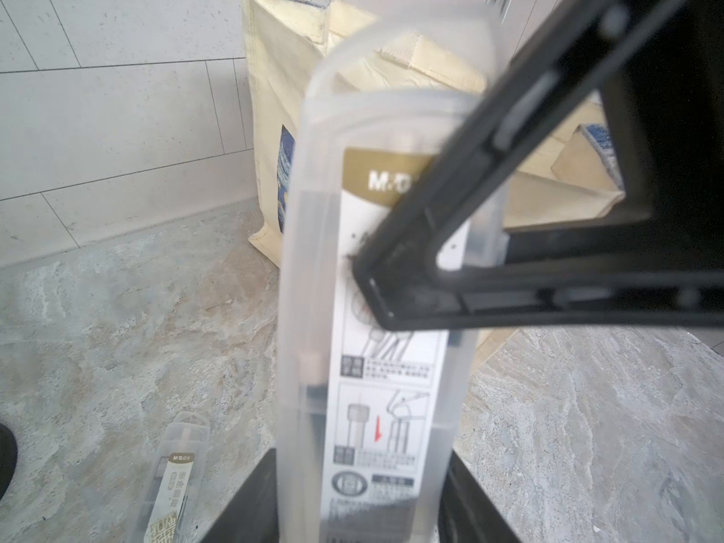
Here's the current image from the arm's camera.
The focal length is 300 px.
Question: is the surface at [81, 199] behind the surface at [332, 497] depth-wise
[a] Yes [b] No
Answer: a

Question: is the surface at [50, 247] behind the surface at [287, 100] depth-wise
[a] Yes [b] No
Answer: a

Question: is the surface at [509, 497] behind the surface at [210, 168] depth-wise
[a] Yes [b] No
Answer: b

